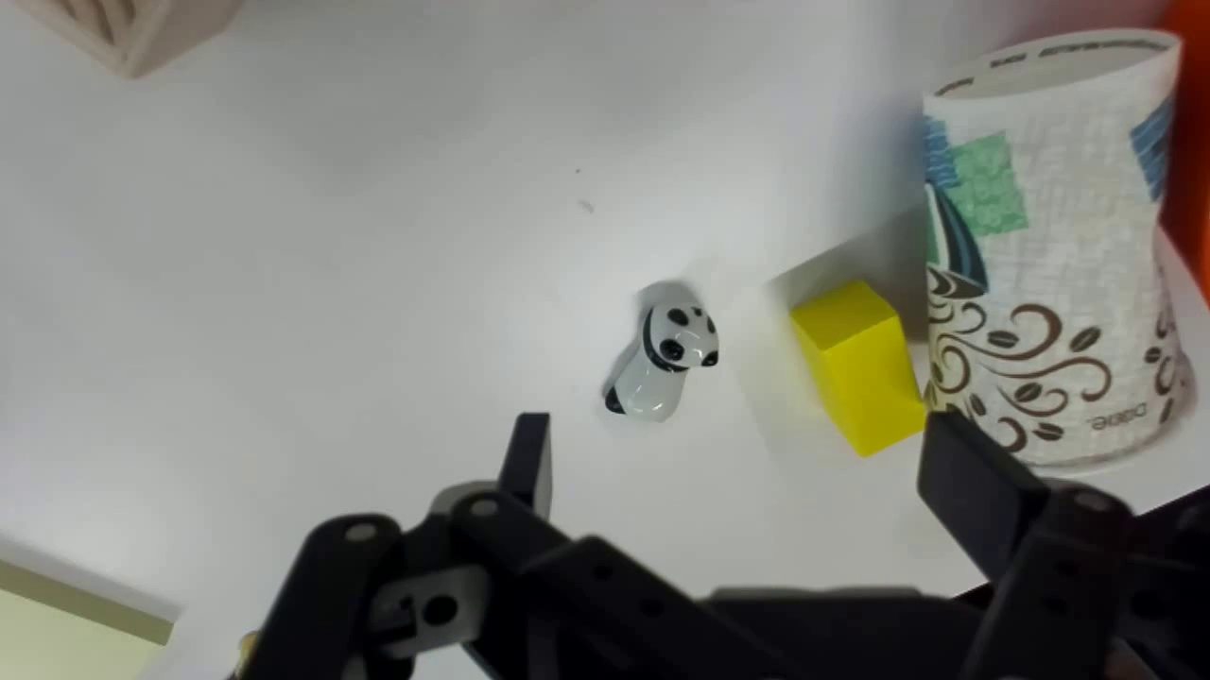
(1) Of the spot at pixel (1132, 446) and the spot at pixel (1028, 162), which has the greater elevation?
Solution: The spot at pixel (1132, 446)
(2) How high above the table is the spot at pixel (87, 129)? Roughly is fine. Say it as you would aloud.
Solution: Zero inches
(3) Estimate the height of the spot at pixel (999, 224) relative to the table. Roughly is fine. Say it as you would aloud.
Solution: Two inches
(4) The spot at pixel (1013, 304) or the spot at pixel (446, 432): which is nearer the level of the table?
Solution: The spot at pixel (446, 432)
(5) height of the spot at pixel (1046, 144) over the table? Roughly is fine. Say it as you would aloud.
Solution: Two inches
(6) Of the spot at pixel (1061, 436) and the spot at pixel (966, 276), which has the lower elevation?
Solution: The spot at pixel (966, 276)
